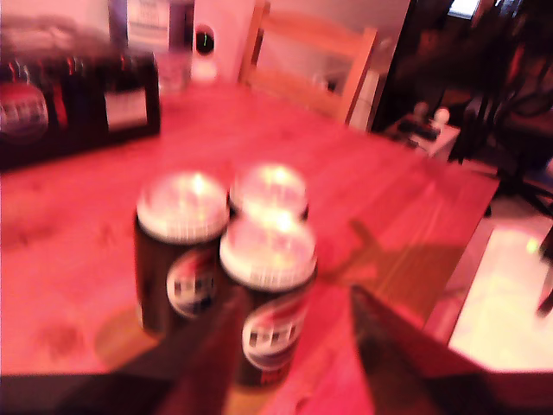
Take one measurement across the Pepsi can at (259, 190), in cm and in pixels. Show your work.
Actual size ≈ 5.7 cm
Edges: (230, 190), (305, 191)
Apparent size = √((305 − 230)² + (191 − 190)²) = 75 px
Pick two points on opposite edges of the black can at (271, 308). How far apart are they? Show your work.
Actual size ≈ 11.6 cm
Edges: (264, 216), (278, 381)
Apparent size = √((278 − 264)² + (381 − 216)²) = 166 px
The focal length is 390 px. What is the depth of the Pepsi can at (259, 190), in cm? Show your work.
Depth = focal length × actual size / apparent size = 390 × 5.7 / 75 = 29.6 cm
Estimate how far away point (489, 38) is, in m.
0.31
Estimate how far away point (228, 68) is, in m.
1.05
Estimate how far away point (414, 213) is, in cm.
54.0
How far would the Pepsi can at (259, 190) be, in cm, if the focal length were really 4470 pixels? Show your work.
Depth = focal length × actual size / apparent size = 4470 × 5.7 / 75 = 339.7 cm
